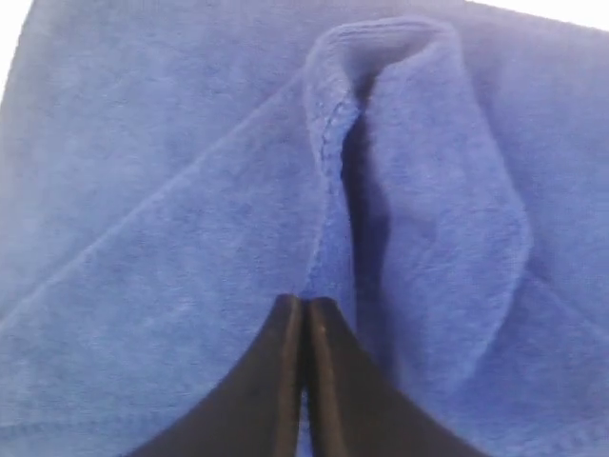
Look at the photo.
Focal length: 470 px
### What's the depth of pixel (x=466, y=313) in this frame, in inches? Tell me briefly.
Looking through the camera, pixel (x=466, y=313) is about 5.1 in away.

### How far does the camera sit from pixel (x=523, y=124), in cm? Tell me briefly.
Pixel (x=523, y=124) sits 15.7 cm from the camera.

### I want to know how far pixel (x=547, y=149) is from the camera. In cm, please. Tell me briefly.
Along the camera's viewing axis, pixel (x=547, y=149) is 15.5 cm out.

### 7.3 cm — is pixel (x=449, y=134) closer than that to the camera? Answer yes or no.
no

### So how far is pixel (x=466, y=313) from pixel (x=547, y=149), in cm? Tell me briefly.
Taking depth into account, pixel (x=466, y=313) and pixel (x=547, y=149) are 6.4 cm apart.

